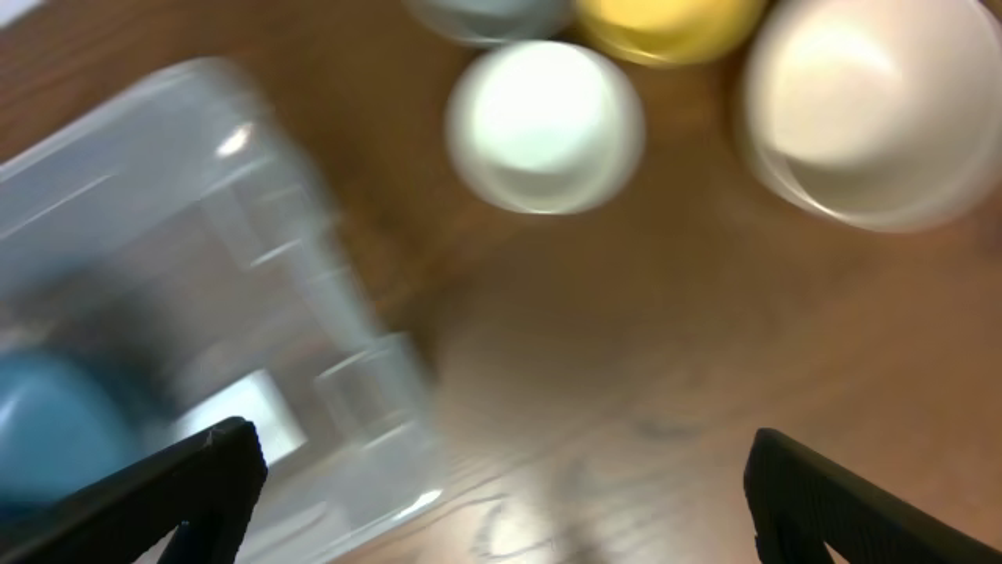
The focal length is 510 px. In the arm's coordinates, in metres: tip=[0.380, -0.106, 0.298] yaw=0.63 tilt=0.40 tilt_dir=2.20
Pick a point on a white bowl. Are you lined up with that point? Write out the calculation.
White bowl: at (544, 127)
Spot straight below the gripper: (499, 314)
Offset right in the image ≈ 0.034 m
Offset up in the image ≈ 0.146 m
Image right, in the arm's axes = (cos(yaw), sin(yaw)) = (cos(0.63), sin(0.63)) = (0.808, 0.589)
Image up, in the arm's axes = (-sin(yaw), cos(yaw)) = (-0.589, 0.808)
Move = offset right × image right + offset up × image up = 0.034 × (0.808, 0.589) + 0.146 × (-0.589, 0.808) = (-0.059, 0.138) m
Goal = tip + move = (0.380, -0.106) + (-0.059, 0.138) = (0.321, 0.032) m
Length of the move = √((-0.059)² + 0.138²) = 0.150 m
Lined up (within 0.02 m)? 0.150 ≥ 0.02, so no
